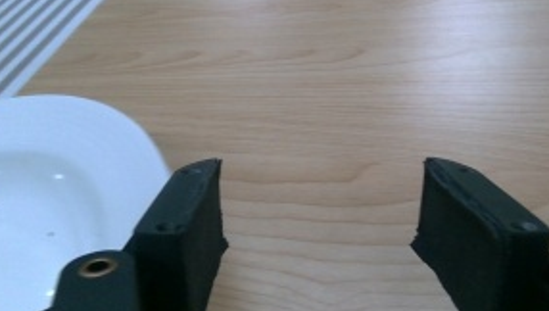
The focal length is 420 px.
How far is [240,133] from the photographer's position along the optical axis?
240mm

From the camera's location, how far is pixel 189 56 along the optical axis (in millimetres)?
305

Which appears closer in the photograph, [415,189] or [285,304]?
[285,304]

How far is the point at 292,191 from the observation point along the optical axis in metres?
0.205

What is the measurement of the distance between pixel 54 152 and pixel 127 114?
0.094 m

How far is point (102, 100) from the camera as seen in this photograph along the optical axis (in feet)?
0.946

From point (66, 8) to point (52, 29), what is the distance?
3.9 cm

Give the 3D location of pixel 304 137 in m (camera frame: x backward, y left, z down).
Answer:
(-0.229, -0.017, -0.010)

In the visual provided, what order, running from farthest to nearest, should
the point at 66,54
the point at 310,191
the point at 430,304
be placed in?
1. the point at 66,54
2. the point at 310,191
3. the point at 430,304

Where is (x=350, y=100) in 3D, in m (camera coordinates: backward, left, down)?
(-0.241, -0.044, -0.031)

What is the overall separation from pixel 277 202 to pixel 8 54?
300mm

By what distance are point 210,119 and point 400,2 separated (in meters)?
0.164

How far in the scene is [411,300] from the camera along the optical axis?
6.25 inches

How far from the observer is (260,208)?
20.2 cm

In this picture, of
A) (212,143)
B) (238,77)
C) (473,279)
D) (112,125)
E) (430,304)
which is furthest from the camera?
(238,77)

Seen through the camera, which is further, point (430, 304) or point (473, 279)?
point (430, 304)

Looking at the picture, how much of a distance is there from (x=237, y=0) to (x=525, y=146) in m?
0.249

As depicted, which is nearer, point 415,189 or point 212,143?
point 415,189

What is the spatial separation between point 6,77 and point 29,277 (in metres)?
0.227

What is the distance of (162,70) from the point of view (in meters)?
0.300

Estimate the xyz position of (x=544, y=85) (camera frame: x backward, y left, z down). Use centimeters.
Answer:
(-21.9, -14.5, -3.8)

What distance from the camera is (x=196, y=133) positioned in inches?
9.76

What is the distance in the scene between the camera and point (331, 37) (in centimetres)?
28.7
